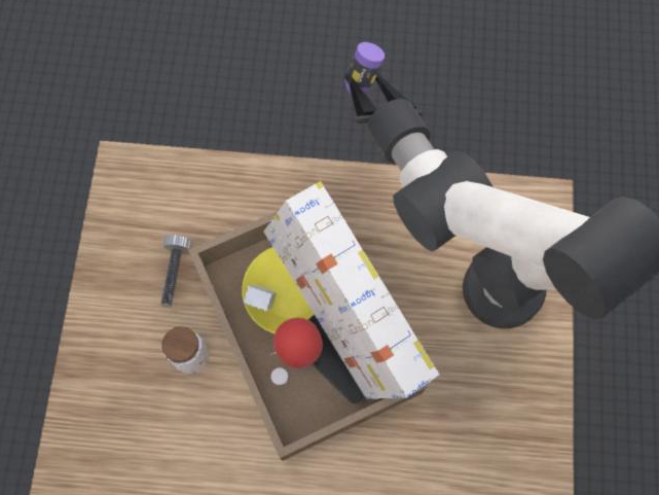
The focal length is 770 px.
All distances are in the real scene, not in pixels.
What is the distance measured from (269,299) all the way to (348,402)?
219 millimetres

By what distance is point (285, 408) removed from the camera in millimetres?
1300

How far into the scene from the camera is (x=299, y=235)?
111.9cm

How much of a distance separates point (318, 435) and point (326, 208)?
0.370 m

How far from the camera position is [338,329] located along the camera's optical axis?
1.199 meters

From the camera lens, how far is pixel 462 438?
128.3cm

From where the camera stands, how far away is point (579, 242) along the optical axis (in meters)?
0.935

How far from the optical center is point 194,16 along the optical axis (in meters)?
2.400

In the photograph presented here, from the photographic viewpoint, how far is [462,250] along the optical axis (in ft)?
4.561

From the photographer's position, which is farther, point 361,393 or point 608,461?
point 608,461

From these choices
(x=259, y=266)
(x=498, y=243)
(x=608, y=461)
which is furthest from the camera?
(x=608, y=461)

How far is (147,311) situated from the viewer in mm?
1359

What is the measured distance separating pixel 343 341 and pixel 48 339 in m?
1.169

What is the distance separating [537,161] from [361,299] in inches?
51.81

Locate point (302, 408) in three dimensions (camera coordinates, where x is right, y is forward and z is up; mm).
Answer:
(-45, 1299, -270)

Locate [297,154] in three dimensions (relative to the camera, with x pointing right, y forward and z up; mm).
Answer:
(-92, 2248, 267)

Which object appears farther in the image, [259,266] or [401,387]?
[259,266]
